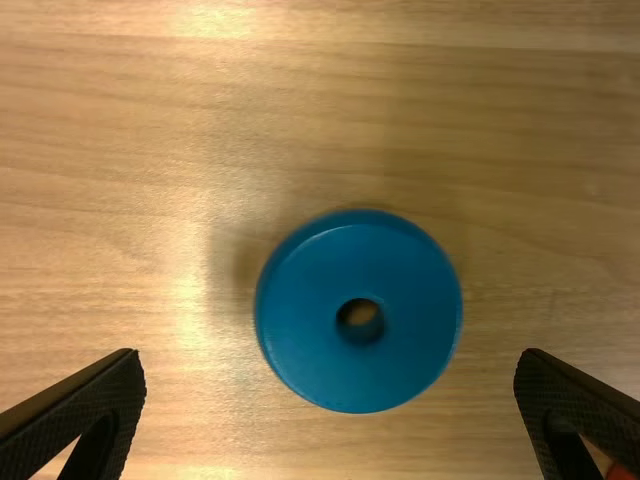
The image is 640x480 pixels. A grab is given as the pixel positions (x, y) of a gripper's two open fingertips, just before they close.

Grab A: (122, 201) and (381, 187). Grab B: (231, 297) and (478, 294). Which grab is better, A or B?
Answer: B

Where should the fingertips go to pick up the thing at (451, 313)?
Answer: [[231, 331], [481, 272]]

